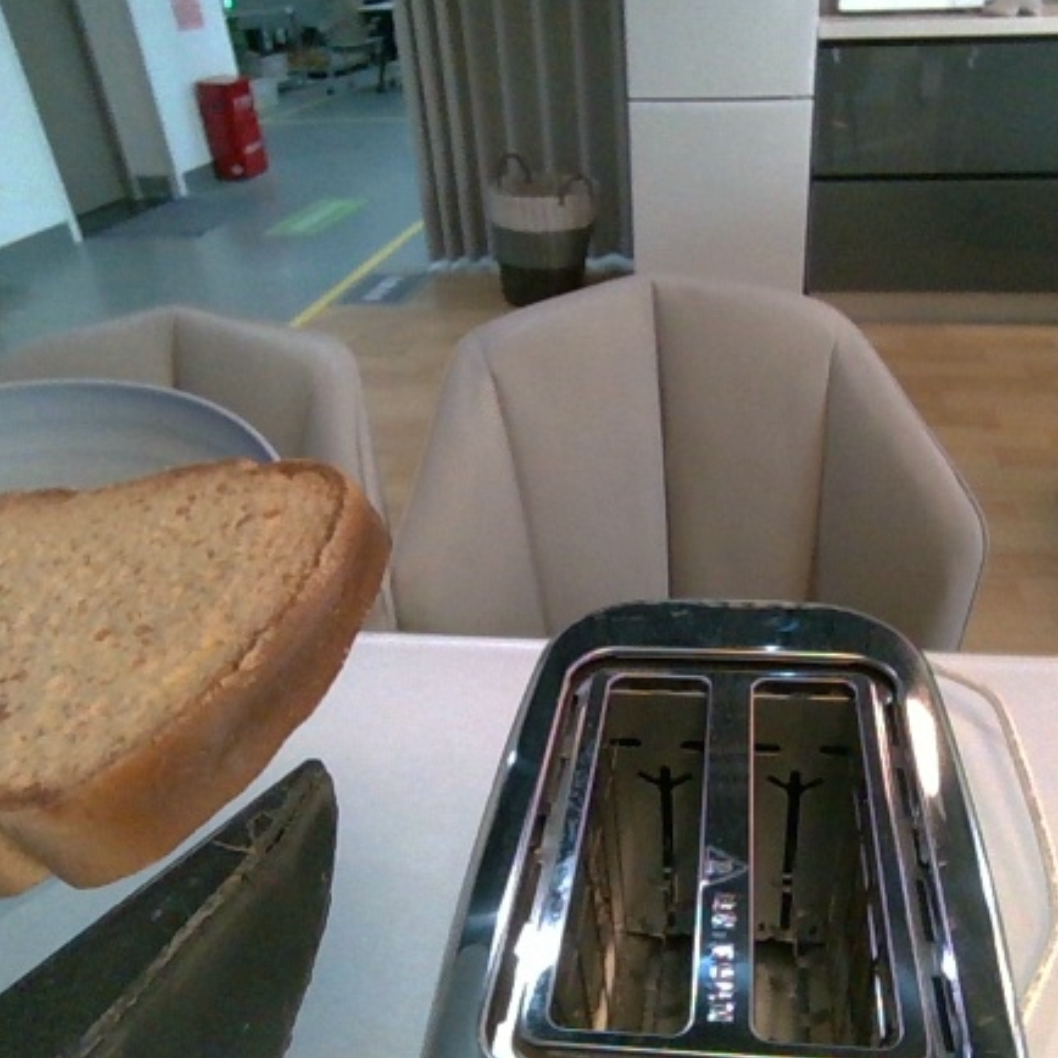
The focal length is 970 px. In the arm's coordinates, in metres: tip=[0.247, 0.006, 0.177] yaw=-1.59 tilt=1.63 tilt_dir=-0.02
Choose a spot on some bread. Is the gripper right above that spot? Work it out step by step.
Bread: at (96, 659)
Where the gripper would land: below the image
Error right in the image ~ -0.121 m
Error up in the image ~ 0.086 m
Image right, in the arm's axes = (cos(yaw), sin(yaw)) = (cos(-1.59), sin(-1.59)) = (-0.019, -1.000)
Image up, in the arm's axes = (-sin(yaw), cos(yaw)) = (1.000, -0.019)
Move = error right * image right + error up * image up = -0.121 * (-0.019, -1.000) + 0.086 * (1.000, -0.019) = (0.088, 0.119) m
New position = tip + move = (0.247, 0.006) + (0.088, 0.119) = (0.335, 0.125) m
Distance to move = sqrt(0.088**2 + 0.119**2) = 0.148 m
Lined up (within 0.02 m)? 0.148 >= 0.02, so no
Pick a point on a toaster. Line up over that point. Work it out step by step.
Toaster: at (727, 893)
Where the gripper would land: below the image
Error right in the image ~ 0.009 m
Error up in the image ~ 0.128 m
Image right, in the arm's axes = (cos(yaw), sin(yaw)) = (cos(-1.59), sin(-1.59)) = (-0.019, -1.000)
Image up, in the arm's axes = (-sin(yaw), cos(yaw)) = (1.000, -0.019)
Move = error right * image right + error up * image up = 0.009 * (-0.019, -1.000) + 0.128 * (1.000, -0.019) = (0.128, -0.011) m
New position = tip + move = (0.247, 0.006) + (0.128, -0.011) = (0.375, -0.005) m
Distance to move = sqrt(0.128**2 + (-0.011)**2) = 0.128 m
Lined up to begin with (within 0.02 m)? 0.128 >= 0.02, so no
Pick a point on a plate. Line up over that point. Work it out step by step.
Plate: at (20, 437)
Where the gripper would land: below the image
Error right in the image ~ -0.205 m
Error up in the image ~ 0.206 m
Image right, in the arm's axes = (cos(yaw), sin(yaw)) = (cos(-1.59), sin(-1.59)) = (-0.019, -1.000)
Image up, in the arm's axes = (-sin(yaw), cos(yaw)) = (1.000, -0.019)
Move = error right * image right + error up * image up = -0.205 * (-0.019, -1.000) + 0.206 * (1.000, -0.019) = (0.210, 0.201) m
New position = tip + move = (0.247, 0.006) + (0.210, 0.201) = (0.457, 0.207) m
Distance to move = sqrt(0.210**2 + 0.201**2) = 0.291 m
Lined up to begin with (within 0.02 m)? 0.291 >= 0.02, so no
